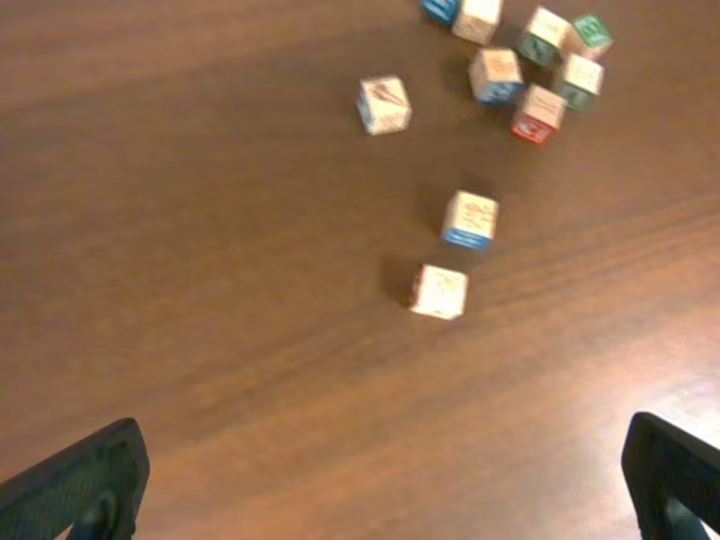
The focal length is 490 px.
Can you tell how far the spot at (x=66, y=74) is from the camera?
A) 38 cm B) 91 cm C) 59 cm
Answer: A
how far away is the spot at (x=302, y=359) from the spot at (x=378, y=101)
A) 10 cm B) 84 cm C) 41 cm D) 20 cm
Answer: D
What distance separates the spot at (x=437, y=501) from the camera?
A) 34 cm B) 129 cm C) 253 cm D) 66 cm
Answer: A
